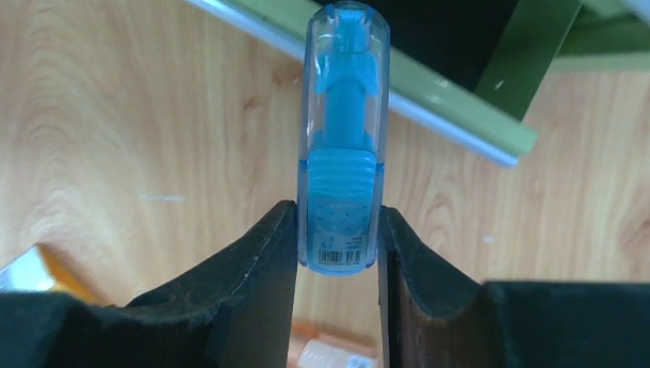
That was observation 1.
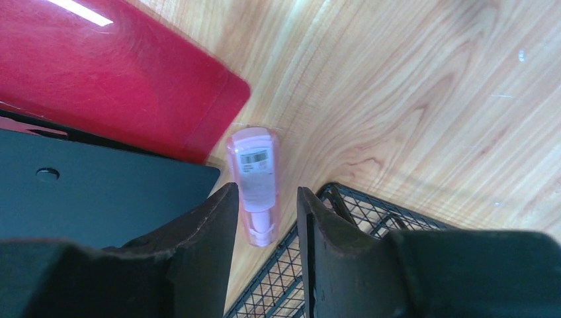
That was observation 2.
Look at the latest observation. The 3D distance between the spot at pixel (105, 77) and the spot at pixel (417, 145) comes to 172 mm.
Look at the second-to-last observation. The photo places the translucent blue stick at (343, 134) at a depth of 121 mm.
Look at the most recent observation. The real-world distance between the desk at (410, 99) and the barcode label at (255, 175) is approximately 95 mm.
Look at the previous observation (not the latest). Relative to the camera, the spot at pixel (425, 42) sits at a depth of 234 mm.
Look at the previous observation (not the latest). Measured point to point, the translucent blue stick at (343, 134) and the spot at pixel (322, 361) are 186 mm apart.
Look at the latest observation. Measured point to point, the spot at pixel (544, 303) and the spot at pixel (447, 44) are 146 mm apart.
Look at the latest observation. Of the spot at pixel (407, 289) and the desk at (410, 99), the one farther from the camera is the desk at (410, 99).
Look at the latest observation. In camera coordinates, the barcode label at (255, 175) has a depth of 149 mm.
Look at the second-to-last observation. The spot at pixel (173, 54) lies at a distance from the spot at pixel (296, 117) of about 69 mm.
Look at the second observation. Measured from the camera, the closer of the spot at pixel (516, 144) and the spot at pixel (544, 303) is the spot at pixel (544, 303).
